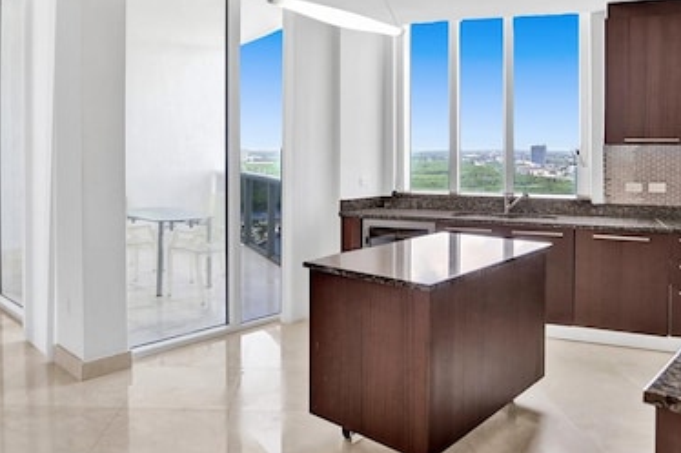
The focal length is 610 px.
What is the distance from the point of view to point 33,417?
131 inches

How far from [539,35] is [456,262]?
328 centimetres

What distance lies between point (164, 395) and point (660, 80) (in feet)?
13.9

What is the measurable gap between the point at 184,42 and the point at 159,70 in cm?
33

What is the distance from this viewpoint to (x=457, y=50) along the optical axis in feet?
19.0

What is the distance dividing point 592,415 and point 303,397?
1.62 meters

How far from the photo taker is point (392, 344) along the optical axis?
9.44ft

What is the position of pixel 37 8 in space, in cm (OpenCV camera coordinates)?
(-219, -157, 415)

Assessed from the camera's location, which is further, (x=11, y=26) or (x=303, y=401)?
(x=11, y=26)

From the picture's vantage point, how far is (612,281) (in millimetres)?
4793

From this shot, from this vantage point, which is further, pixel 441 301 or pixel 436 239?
pixel 436 239

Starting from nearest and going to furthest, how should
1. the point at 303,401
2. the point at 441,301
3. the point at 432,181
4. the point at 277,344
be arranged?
the point at 441,301 < the point at 303,401 < the point at 277,344 < the point at 432,181

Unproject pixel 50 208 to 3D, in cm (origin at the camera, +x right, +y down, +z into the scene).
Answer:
(-199, -13, 408)

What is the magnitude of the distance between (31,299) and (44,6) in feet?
6.94

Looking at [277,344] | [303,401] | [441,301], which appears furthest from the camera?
[277,344]

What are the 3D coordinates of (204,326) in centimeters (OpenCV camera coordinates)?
(-107, 78, 487)

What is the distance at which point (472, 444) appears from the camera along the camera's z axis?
3217mm

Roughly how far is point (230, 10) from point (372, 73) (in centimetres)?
164

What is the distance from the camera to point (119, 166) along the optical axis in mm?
3915

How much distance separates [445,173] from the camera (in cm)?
602

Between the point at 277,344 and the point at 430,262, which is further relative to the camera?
the point at 277,344

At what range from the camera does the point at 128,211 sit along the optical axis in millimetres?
4343

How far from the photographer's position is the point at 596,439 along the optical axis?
10.9 ft
